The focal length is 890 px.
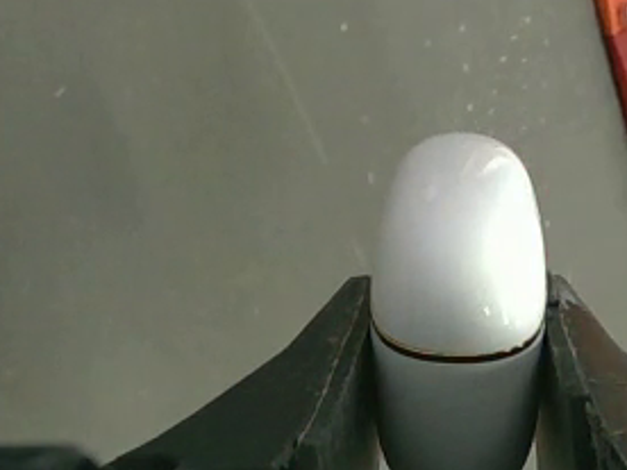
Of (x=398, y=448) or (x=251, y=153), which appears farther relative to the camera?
(x=251, y=153)

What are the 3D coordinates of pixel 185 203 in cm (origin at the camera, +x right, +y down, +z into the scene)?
(-3.1, -0.8, 22.4)

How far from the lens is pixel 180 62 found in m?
0.23

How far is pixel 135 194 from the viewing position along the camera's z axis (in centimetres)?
21.3

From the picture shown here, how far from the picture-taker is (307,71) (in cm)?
26.2

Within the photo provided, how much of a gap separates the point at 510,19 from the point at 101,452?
0.806 feet

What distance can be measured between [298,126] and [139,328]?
7.8 cm

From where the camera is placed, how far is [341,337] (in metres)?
0.12

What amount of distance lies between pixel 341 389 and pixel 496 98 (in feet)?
0.87

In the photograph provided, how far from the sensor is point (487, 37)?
0.34 meters

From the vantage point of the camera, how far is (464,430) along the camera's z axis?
11.3 cm

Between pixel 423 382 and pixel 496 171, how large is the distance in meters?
0.03

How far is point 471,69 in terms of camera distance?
0.33 meters

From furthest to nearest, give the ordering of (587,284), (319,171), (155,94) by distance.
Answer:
(587,284) → (319,171) → (155,94)

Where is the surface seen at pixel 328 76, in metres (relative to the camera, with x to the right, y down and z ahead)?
(0.005, -0.048, 0.269)

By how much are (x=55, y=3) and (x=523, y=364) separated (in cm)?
13.9

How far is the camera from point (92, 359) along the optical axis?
0.20 meters

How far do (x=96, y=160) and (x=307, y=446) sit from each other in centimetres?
13.7

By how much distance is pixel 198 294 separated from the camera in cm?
22.5

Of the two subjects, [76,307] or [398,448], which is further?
[76,307]

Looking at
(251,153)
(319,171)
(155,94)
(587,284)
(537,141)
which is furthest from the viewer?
(587,284)

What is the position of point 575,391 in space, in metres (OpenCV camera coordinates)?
(0.028, 0.017, 0.093)

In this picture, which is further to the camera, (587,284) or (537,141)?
(587,284)
